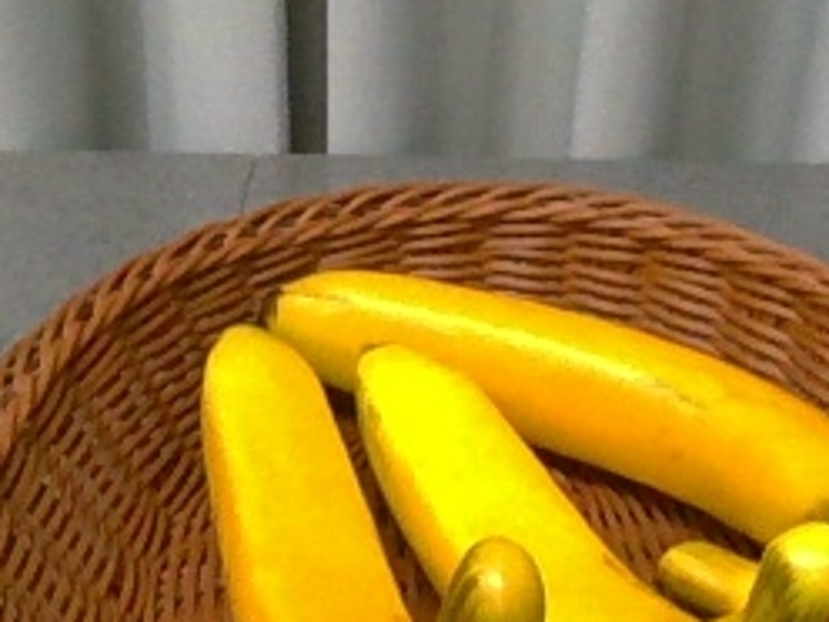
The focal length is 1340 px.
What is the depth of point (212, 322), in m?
0.396
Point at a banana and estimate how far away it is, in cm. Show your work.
Pixel: (616, 396)
Opposite edges: (562, 454), (610, 322)
Size in pixels = √((610 − 562)² + (454 − 322)²) = 140 px
True size ≈ 4.0 cm
Depth = focal length × true size ÷ size in pixels = 1340 × 4.0 ÷ 140 = 38.3 cm
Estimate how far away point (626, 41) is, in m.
0.605
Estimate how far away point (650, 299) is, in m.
0.410
